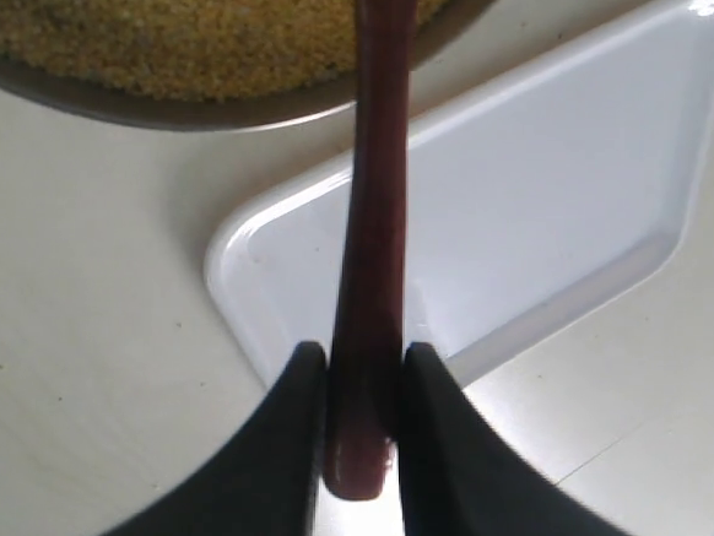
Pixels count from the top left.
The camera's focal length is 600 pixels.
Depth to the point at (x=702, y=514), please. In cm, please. 99.1
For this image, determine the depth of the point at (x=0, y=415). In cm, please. 23.4
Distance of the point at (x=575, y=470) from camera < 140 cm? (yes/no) yes
